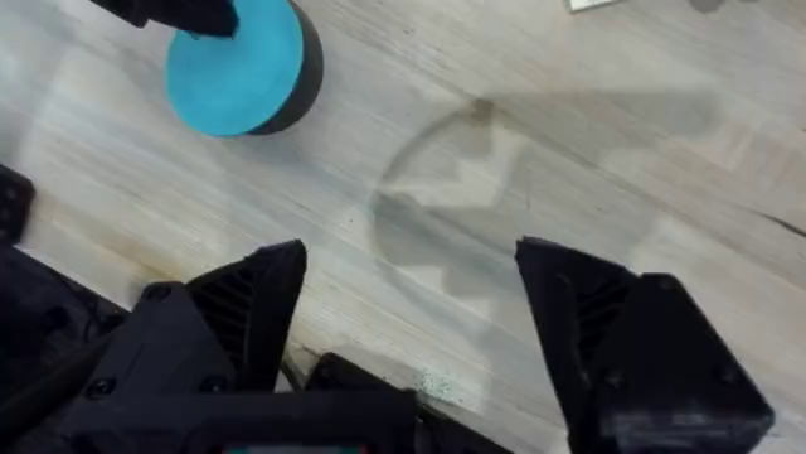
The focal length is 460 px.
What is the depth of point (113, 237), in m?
0.412
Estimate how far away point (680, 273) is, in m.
0.352
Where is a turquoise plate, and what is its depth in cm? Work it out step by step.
Pixel: (234, 71)
Opposite edges: (166, 68), (323, 68)
Size in the image = 323 - 166 = 157 px
Physical size: about 11.5 cm
Distance = focal length * physical size / size in the image = 460 * 11.5 / 157 = 33.7 cm
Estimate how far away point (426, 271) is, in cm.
37.9
